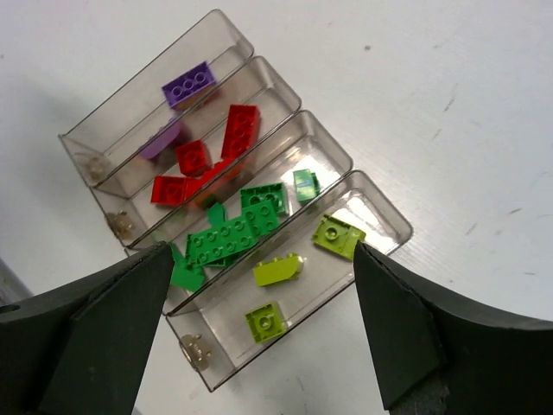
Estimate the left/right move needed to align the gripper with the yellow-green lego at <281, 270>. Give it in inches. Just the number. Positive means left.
-0.4
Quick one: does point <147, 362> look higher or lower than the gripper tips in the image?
lower
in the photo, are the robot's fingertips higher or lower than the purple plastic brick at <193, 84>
lower
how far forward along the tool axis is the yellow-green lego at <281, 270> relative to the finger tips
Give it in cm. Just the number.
8.3
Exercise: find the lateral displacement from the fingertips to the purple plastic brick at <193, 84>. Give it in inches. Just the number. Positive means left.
+3.7
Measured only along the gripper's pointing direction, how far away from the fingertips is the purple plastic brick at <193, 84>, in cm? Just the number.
28.7
